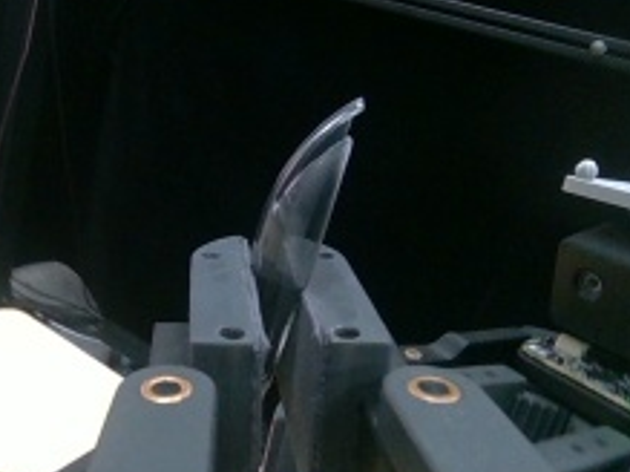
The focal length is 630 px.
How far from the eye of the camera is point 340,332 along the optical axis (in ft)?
0.287

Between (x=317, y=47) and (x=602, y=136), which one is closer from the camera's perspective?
(x=602, y=136)

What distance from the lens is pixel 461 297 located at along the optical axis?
1184mm

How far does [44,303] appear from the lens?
1624mm

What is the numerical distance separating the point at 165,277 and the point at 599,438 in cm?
141.7

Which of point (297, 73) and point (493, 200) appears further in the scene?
point (297, 73)

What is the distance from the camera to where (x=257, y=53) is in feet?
4.280

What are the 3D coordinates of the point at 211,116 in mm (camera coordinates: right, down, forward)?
(-233, -266, 1381)

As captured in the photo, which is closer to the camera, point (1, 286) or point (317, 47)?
point (317, 47)

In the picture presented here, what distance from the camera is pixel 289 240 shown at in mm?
101

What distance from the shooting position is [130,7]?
1436mm

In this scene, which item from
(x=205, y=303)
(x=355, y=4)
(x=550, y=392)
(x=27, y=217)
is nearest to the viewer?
(x=205, y=303)

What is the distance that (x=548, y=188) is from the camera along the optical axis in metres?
1.099

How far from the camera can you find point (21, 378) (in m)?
0.535

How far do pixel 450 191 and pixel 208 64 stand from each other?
586 millimetres

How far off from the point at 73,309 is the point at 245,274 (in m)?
1.684

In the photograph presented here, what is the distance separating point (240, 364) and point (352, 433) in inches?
0.75

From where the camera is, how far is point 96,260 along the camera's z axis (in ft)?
5.317

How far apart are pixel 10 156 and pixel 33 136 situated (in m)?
0.079

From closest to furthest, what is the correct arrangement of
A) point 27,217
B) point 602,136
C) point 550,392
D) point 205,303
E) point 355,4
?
point 205,303, point 550,392, point 602,136, point 355,4, point 27,217

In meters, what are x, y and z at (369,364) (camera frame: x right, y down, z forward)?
(0.007, 0.017, 0.086)

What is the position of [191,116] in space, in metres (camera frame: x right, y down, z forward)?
(-0.284, -0.272, 1.405)

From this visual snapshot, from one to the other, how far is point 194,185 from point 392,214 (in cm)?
47.6
